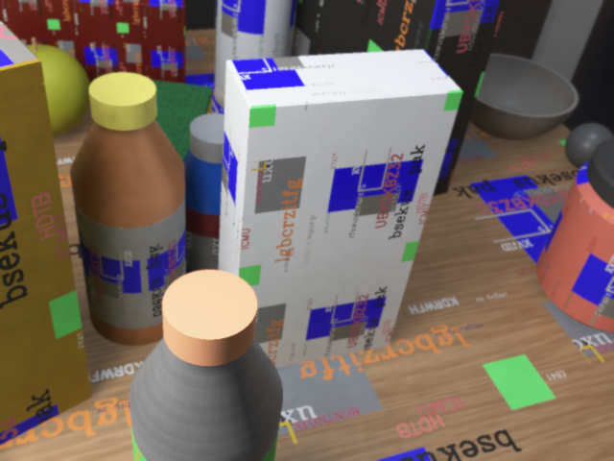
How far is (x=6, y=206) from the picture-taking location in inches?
10.45

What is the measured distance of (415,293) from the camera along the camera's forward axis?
45.7cm

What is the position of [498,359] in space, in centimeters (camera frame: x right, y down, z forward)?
(11.6, 7.8, 42.2)

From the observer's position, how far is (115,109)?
311 millimetres

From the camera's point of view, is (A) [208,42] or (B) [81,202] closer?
(B) [81,202]

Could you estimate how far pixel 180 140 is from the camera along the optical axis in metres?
0.493

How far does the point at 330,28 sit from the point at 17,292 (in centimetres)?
33.6

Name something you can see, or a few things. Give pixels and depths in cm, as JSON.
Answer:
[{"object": "bottle", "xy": [206, 378], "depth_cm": 22.4}]

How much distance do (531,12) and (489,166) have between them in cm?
212.9

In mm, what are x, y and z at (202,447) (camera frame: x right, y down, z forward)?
(-35, 72, 231)

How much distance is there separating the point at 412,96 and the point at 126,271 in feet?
0.560

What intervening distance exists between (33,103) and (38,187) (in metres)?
0.037

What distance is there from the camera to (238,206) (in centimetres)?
31.8

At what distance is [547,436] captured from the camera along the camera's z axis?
384mm

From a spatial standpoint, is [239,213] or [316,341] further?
[316,341]

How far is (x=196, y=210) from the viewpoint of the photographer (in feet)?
1.299

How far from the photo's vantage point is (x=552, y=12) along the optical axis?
183.6 centimetres

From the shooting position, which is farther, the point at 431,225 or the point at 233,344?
the point at 431,225
